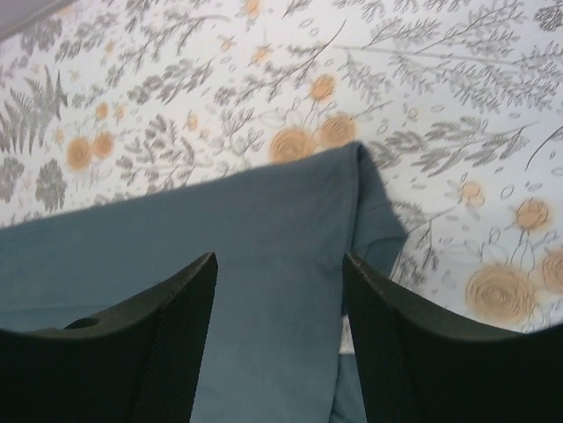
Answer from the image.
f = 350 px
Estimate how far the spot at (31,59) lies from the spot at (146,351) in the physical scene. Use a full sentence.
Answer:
In the real scene, the spot at (146,351) and the spot at (31,59) are separated by 51.0 cm, point to point.
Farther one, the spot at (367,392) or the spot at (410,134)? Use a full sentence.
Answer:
Looking at the spot at (367,392) and the spot at (410,134), the one further back is the spot at (410,134).
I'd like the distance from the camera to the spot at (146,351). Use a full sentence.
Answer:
The spot at (146,351) appears at a camera distance of 7.5 cm.
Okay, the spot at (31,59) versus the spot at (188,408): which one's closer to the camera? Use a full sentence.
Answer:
From the camera's viewpoint, the closer of the spot at (31,59) and the spot at (188,408) is the spot at (188,408).
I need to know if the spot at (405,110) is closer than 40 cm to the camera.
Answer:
yes
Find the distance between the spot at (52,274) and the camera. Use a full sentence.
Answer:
From where the picture was taken, the spot at (52,274) is about 39.8 cm away.
